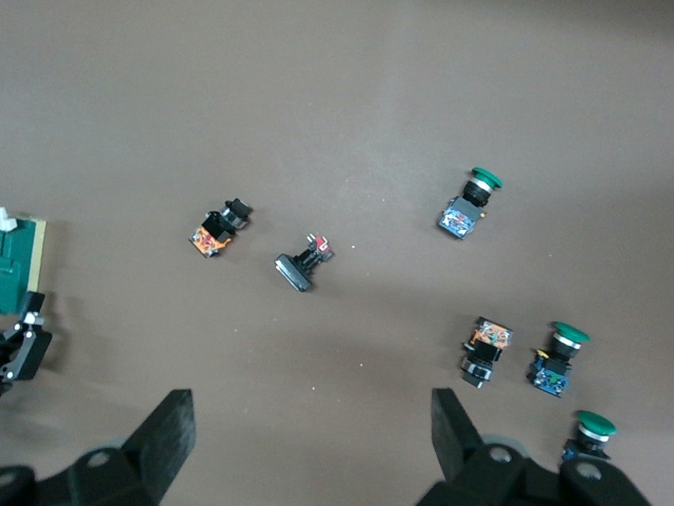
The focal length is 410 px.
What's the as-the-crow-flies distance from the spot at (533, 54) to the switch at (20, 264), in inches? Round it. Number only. 26
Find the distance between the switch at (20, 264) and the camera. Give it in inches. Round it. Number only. 20
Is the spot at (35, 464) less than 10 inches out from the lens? No.
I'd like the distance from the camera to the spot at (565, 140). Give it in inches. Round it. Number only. 18
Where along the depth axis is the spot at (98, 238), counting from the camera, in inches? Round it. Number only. 21
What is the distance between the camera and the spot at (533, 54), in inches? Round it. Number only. 18
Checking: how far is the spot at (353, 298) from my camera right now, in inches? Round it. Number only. 20
